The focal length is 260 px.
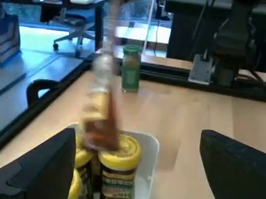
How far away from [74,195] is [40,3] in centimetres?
202.4

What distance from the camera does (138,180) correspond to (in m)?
0.39

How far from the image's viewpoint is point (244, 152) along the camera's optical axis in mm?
85

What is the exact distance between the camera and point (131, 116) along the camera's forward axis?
54.4 centimetres

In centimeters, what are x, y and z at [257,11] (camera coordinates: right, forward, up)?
(39.7, 85.8, 28.3)

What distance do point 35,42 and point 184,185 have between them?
340.7cm

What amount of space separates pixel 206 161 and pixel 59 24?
3362 millimetres

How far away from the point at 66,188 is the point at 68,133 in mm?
20

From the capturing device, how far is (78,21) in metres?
3.09

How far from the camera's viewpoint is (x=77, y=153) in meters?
0.28

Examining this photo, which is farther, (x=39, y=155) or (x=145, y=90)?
(x=145, y=90)

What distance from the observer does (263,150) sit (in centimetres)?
48.0

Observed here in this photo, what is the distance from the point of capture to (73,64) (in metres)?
2.92

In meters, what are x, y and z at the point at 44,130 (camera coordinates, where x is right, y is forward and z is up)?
(-0.171, 0.485, -0.060)

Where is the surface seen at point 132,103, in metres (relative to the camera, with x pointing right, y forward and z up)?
(-0.004, 0.590, -0.009)

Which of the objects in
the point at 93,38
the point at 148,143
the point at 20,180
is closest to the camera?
the point at 20,180

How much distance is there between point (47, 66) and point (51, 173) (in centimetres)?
295.3

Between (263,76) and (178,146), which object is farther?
(263,76)

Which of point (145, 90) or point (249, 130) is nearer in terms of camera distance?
point (249, 130)

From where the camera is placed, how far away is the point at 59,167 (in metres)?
0.08

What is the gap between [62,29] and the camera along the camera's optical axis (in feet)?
12.01

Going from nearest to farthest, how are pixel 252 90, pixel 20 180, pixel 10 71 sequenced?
pixel 20 180, pixel 252 90, pixel 10 71

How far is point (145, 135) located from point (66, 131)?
0.895 feet
